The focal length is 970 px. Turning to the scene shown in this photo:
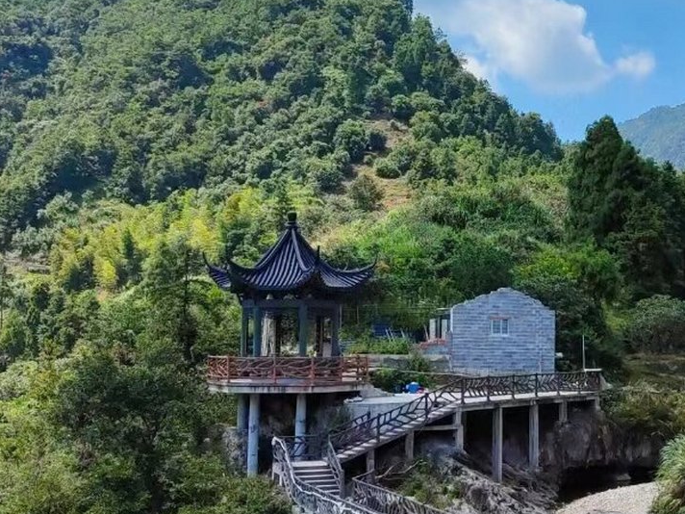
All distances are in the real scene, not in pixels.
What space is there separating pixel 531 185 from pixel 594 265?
23.8 meters

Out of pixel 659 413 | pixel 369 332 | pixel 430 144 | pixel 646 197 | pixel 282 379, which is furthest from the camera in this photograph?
pixel 430 144

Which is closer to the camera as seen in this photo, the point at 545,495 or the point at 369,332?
the point at 545,495

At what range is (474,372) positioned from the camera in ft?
104

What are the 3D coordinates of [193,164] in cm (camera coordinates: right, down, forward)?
(-1145, -747, 8121)

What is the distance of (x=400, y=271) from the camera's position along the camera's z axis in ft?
129

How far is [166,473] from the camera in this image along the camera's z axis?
22.5 m

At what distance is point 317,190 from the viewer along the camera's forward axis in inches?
2702

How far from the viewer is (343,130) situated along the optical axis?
75.8m

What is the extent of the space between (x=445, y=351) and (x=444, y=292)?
18.7 feet

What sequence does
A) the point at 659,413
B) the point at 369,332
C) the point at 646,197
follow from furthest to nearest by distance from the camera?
the point at 646,197 → the point at 369,332 → the point at 659,413

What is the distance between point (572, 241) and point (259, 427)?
24.2 metres

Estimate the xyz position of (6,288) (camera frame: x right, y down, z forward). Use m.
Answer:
(-20.01, 1.83, 64.58)

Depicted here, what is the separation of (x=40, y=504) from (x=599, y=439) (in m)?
15.3

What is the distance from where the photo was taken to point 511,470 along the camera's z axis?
26835 mm

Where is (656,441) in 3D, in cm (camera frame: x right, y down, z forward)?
(970, 574, 2922)

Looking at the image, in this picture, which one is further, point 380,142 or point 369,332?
point 380,142

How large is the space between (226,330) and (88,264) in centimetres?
3776

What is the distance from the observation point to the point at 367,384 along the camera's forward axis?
26.3 m

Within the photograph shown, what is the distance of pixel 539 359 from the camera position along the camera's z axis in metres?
31.6

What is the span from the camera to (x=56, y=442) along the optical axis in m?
26.1

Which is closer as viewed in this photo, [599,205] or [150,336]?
[150,336]

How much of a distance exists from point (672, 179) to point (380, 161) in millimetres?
29917
